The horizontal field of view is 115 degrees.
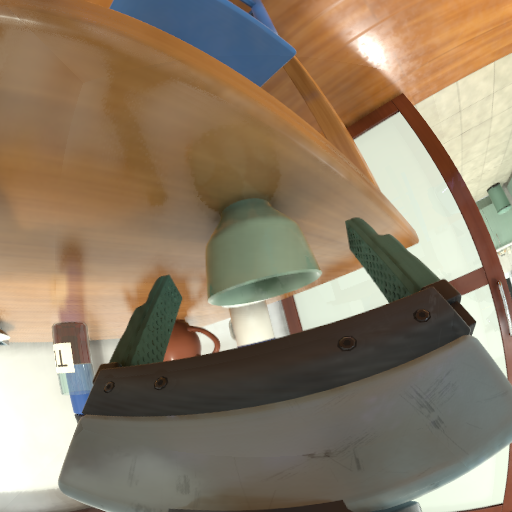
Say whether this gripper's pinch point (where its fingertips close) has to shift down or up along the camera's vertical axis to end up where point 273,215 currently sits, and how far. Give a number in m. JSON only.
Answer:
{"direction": "up", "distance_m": 0.024}

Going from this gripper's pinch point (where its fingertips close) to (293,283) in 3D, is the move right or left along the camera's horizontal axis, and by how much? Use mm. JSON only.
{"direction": "right", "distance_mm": 23}

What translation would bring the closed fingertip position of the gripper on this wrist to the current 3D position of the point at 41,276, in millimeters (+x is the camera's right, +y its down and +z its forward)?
(-179, 13, 7)

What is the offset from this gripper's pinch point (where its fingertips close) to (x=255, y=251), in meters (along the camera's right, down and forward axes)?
(-0.002, -0.006, -0.035)

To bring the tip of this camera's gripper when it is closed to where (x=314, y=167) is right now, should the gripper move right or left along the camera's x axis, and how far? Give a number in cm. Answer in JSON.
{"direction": "right", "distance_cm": 2.9}

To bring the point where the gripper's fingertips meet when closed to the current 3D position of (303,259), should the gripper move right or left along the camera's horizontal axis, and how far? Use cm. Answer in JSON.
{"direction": "right", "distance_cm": 2.1}

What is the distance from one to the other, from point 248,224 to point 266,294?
6.5 cm

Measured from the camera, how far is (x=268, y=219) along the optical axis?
12.6cm

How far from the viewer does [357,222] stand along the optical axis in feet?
0.436

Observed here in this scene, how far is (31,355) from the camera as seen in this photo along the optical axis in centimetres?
48.9

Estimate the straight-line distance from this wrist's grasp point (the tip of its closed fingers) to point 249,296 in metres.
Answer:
0.030

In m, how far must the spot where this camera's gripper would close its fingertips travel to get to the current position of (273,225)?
0.034

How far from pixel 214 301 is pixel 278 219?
0.059m

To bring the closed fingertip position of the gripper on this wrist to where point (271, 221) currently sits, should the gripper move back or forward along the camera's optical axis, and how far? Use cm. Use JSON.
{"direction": "back", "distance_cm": 2.7}

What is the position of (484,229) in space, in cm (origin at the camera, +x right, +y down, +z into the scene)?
(84.7, -9.8, 67.8)

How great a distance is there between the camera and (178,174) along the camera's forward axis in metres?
0.108

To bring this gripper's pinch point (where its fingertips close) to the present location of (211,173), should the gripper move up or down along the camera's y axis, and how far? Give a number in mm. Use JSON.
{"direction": "up", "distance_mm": 42}

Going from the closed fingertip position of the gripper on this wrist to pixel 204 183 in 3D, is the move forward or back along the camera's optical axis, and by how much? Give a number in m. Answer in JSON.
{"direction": "back", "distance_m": 0.033}

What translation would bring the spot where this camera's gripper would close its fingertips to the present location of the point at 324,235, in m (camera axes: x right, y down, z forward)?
(0.064, -0.023, 0.084)

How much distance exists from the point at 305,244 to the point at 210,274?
51 millimetres
